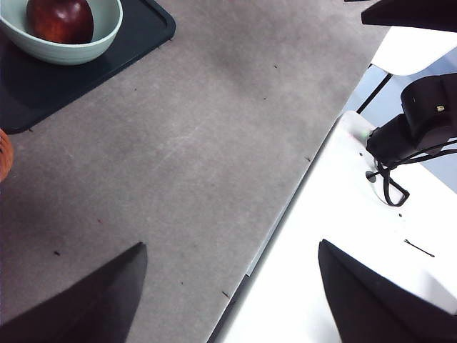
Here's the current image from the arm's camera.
> The red apple, left or right of the fingertips, and how much? [mm]
165 left
> need to line the fingers up with the bowl at 107,11, which way, left or right?
left
> What horizontal-and-vertical displacement aligns the gripper with the basket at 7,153? [mm]
165 left / 0 up
> Along the direction of approach, how far does the basket lie ahead of the tips? [mm] Digits only.
121
> How far does the hand have to reach forward to get level with the bowl at 107,11? [mm] Digits only.
295
> I need the approach-axis distance from the fingertips to the red apple. [mm] Digits only.
242
